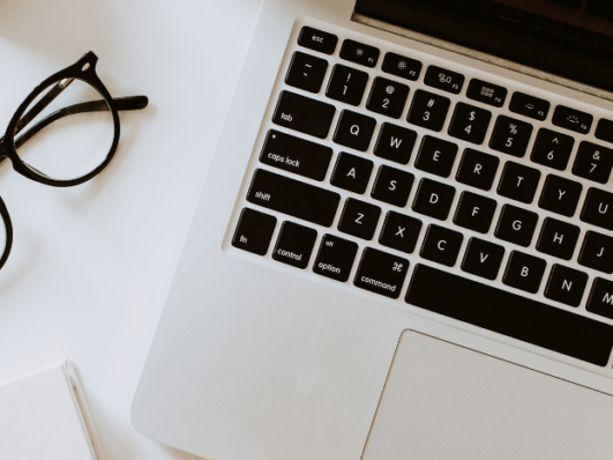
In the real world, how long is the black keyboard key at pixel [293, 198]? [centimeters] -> Approximately 4.1 cm
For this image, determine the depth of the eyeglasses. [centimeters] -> Approximately 50.6 cm
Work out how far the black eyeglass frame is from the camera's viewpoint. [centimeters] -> Approximately 49.0 cm
